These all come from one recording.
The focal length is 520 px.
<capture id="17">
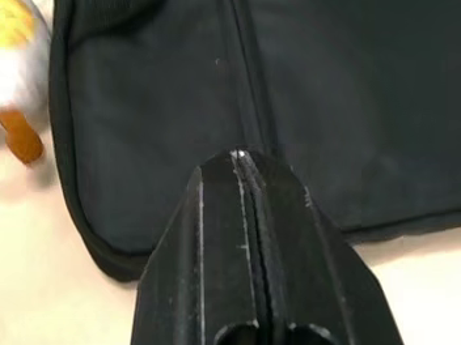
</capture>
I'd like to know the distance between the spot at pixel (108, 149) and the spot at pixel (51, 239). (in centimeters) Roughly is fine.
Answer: Around 5cm.
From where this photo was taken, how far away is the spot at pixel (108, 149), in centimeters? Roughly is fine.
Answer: It's roughly 22cm from the lens.
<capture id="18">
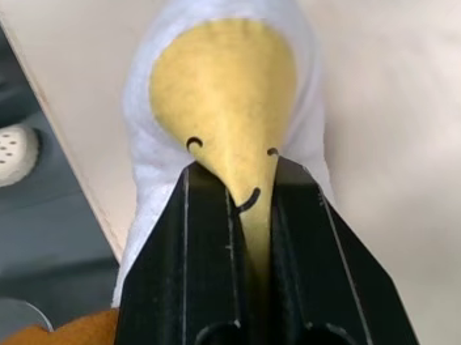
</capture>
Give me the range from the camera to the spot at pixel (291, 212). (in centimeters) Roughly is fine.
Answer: The camera is 7cm from the spot at pixel (291, 212).
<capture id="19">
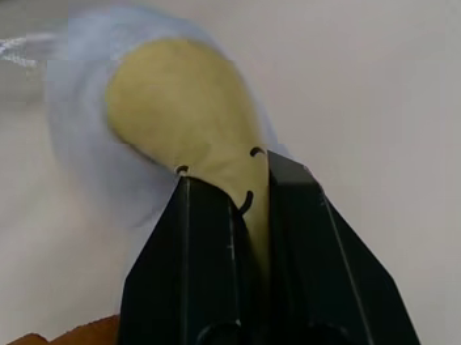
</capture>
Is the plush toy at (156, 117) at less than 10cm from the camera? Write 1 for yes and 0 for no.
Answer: 1
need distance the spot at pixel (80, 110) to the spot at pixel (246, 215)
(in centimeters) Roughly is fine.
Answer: Roughly 5cm in a straight line.
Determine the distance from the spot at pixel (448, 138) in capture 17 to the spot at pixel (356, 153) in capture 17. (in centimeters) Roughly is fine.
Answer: I'd say 4cm.
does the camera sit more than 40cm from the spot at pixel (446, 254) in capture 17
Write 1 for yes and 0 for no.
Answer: 0
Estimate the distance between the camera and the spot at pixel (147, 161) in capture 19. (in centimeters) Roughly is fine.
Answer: The depth is 10cm.
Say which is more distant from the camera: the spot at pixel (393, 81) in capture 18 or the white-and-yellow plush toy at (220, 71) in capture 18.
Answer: Probably the spot at pixel (393, 81) in capture 18.
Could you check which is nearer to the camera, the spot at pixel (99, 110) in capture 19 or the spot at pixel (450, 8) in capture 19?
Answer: The spot at pixel (99, 110) in capture 19, by the look of it.
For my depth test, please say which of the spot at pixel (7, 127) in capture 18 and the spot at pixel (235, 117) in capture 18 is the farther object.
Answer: I think the spot at pixel (7, 127) in capture 18.
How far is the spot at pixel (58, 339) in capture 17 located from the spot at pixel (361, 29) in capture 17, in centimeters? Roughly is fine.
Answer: They're about 19cm apart.
